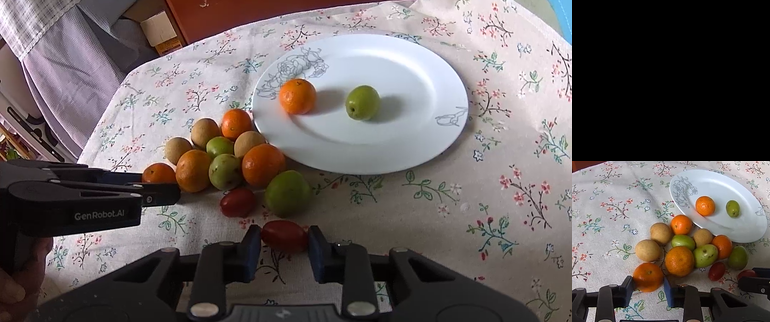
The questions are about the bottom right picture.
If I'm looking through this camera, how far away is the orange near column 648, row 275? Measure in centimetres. About 14.2 centimetres from the camera.
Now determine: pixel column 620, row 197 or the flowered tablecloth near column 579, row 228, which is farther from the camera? Pixel column 620, row 197 is the farther one.
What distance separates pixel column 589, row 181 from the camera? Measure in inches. Close to 10.3 inches.
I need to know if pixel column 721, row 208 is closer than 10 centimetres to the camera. no
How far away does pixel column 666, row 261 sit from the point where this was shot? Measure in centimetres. It's roughly 17.1 centimetres from the lens.
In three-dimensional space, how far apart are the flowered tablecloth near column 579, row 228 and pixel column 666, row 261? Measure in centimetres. Around 14.0 centimetres.
